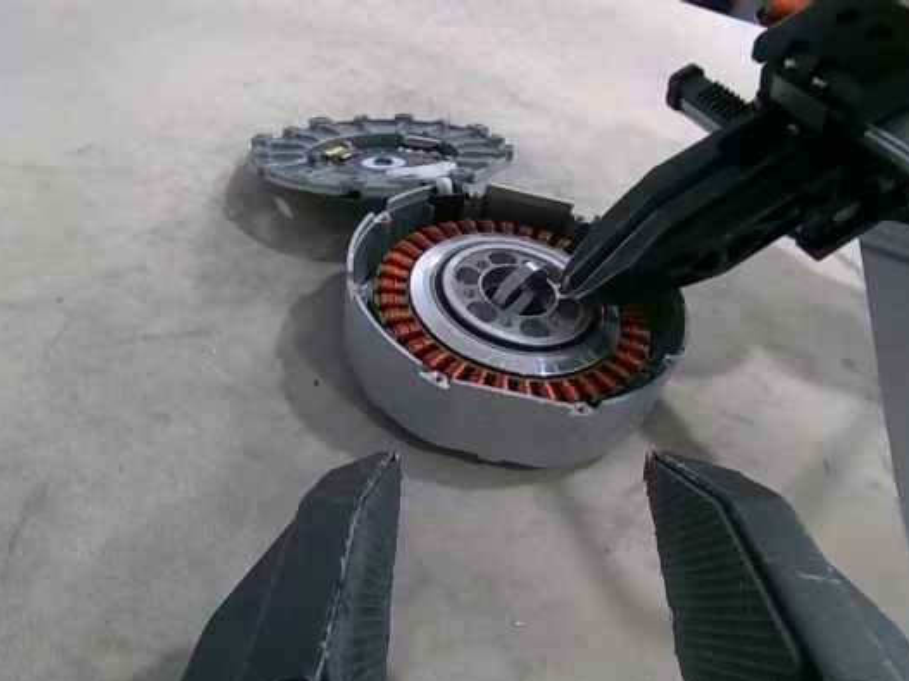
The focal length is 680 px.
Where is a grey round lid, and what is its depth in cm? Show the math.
Position in the image: (366, 156)
Endpoints: (249, 161), (511, 151)
Size in the image = sqrt((511 - 249)^2 + (161 - 151)^2) = 262 px
Real size: about 8.9 cm
Depth = focal length * real size / size in the image = 680 * 8.9 / 262 = 23.1 cm
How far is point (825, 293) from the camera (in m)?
0.260
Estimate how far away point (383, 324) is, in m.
0.174
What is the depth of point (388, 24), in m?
0.355
